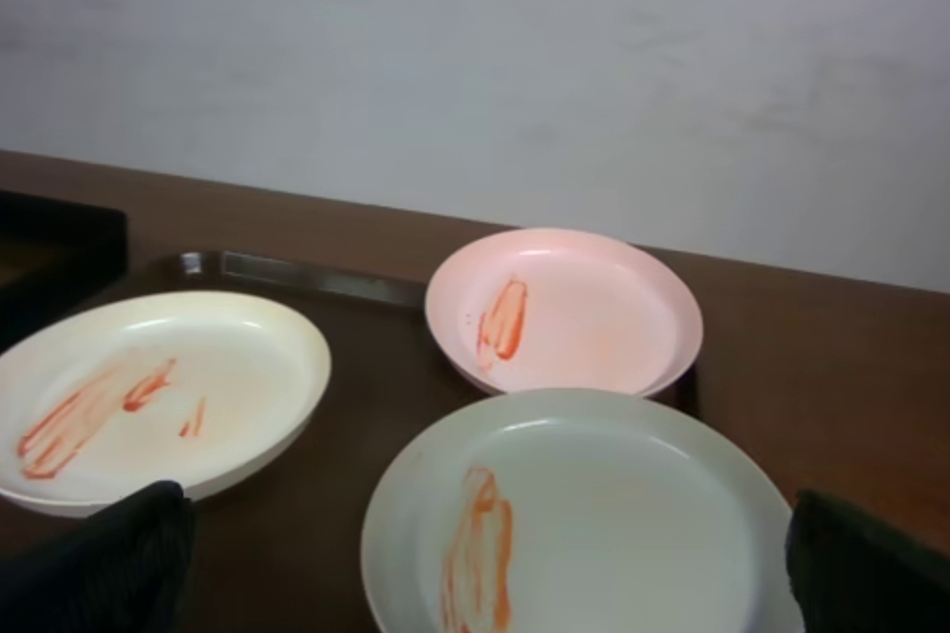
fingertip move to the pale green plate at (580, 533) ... right by 44 mm / down by 161 mm / forward by 153 mm
